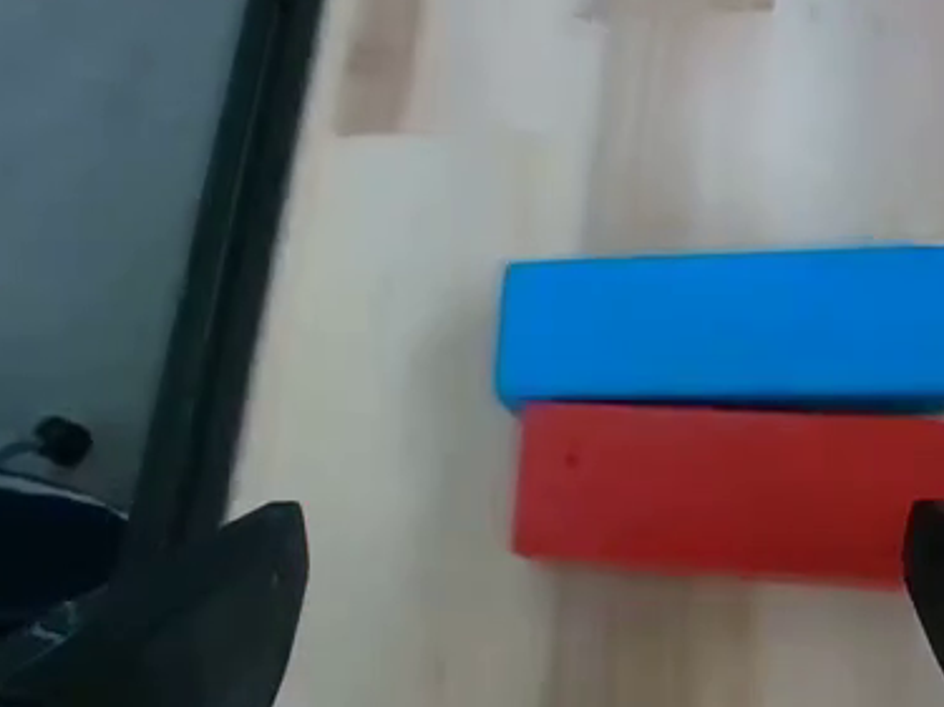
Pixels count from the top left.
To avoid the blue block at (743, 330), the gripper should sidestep left.
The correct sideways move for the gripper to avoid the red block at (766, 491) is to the left.
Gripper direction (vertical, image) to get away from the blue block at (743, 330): down.
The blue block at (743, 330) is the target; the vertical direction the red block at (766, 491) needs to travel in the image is up.
